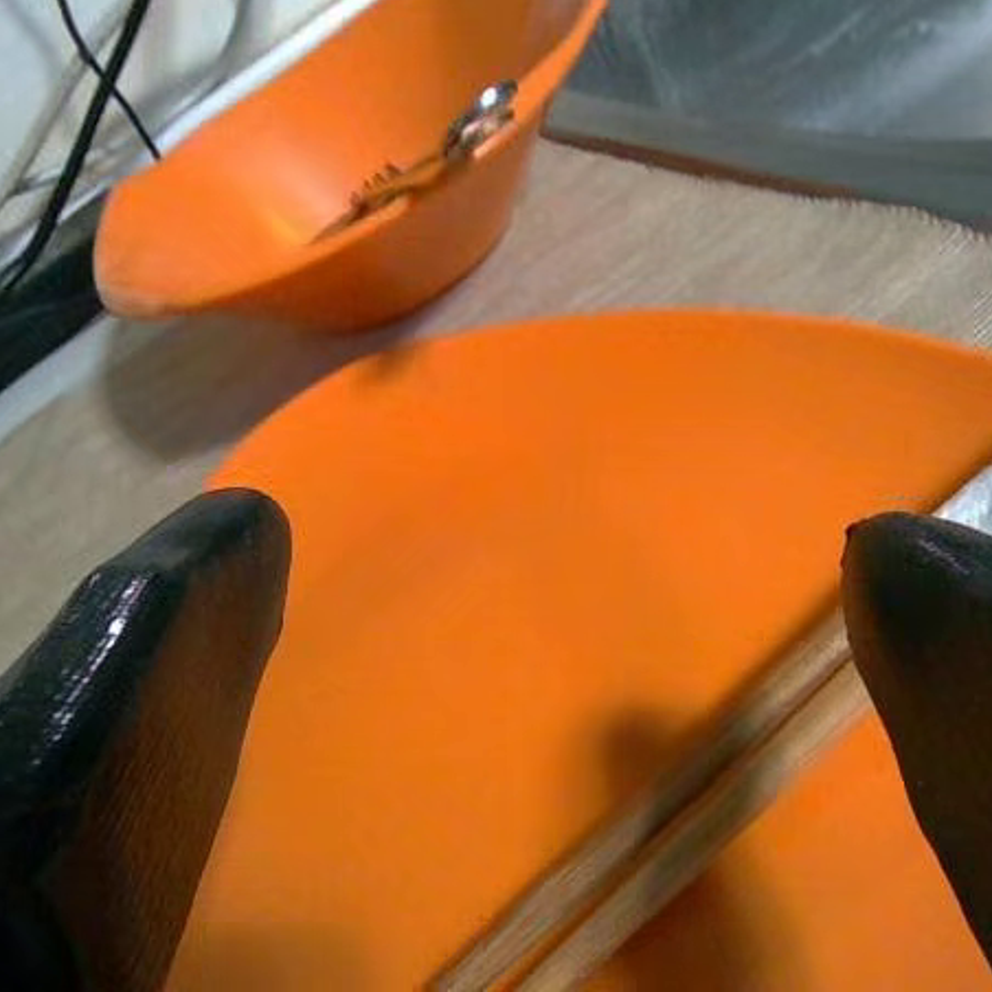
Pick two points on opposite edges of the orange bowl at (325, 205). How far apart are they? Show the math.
Actual size ≈ 13.9 cm
Endpoints: (174, 313), (600, 11)
Apparent size = √((600 - 174)² + (313 - 11)²) = 522 px
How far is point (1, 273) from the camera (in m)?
0.419
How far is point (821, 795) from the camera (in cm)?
12.9
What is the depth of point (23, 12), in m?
0.414
